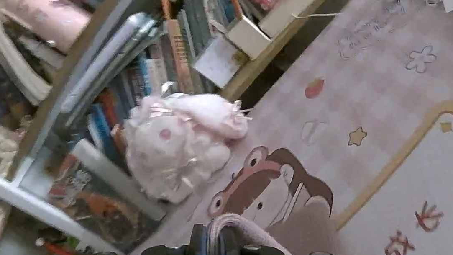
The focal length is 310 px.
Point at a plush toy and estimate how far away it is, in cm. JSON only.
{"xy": [174, 137], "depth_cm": 50.3}
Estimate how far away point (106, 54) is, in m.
0.474
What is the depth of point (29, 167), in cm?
69.1
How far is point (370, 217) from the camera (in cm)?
26.3
